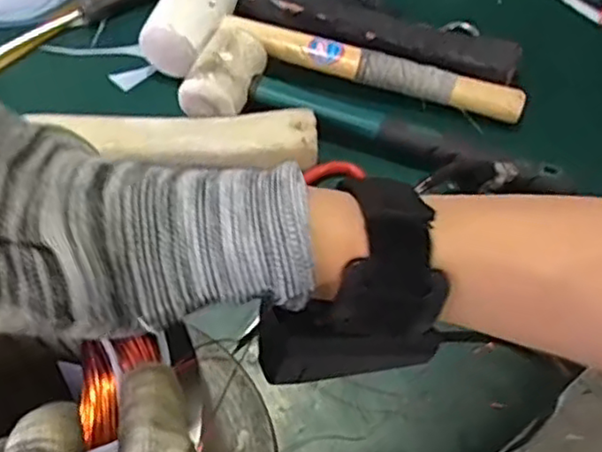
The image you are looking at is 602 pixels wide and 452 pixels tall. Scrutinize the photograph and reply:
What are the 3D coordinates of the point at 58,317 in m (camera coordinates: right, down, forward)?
(-0.070, 0.026, 0.189)

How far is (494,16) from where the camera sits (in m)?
0.589

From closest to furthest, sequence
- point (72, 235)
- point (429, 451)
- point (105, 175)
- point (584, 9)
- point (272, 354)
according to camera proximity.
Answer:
point (72, 235)
point (105, 175)
point (272, 354)
point (429, 451)
point (584, 9)

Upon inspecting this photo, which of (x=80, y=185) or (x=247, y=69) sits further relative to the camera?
(x=247, y=69)

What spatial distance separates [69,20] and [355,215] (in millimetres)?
453

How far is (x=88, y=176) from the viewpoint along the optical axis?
0.208 metres

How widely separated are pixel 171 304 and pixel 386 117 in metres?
0.317

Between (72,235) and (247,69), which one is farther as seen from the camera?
(247,69)

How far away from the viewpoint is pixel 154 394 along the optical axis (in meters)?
0.192

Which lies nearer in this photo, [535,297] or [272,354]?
[535,297]

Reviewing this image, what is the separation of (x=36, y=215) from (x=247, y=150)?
286mm

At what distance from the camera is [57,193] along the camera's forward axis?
199mm

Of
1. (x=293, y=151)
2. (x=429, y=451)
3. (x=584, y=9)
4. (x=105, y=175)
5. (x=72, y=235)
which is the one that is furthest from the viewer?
(x=584, y=9)

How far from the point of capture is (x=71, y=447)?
181mm

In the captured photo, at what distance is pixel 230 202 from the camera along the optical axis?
0.698 feet

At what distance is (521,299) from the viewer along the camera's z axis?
0.229 m

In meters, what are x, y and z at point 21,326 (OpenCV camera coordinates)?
(-0.081, 0.029, 0.188)

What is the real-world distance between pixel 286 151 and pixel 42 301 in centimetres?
30.0

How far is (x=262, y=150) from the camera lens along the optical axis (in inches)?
18.51

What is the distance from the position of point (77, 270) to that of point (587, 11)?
539 mm

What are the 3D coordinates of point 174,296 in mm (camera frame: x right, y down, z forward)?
(-39, 22, 205)

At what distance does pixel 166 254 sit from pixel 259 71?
1.109 ft

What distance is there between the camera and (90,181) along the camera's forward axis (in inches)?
8.14
